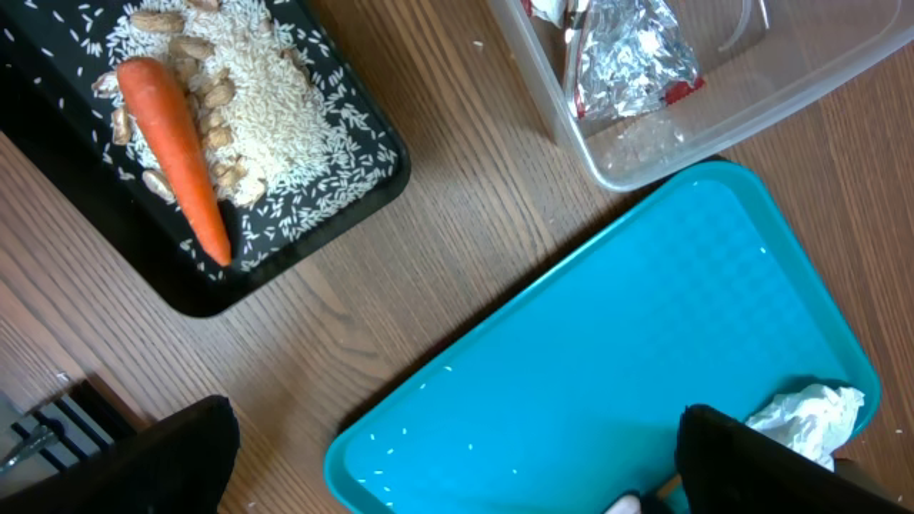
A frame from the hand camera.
Okay so which is closer to the fingers, the foil wrapper seen at [630, 63] or the black tray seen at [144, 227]? Answer in a sentence. Among the foil wrapper seen at [630, 63] and the black tray, the end effector's fingertips are closer to the foil wrapper.
fingertips to the carrot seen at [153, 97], forward component along the approach axis only? Answer in a sentence. Measured along the approach axis, the fingertips are short of the carrot by 20.3 centimeters.
In the wrist image, what vertical offset does the carrot have from the end effector's pointing axis? Answer in a sentence. Measured in the wrist cam image, the carrot's vertical distance from the end effector's aim line is 3.9 centimeters up.
How far left/right must the TCP travel to sit in line with the carrot? Answer in a sentence. To line the gripper up with the carrot, it needs to move 17.3 centimeters to the left.
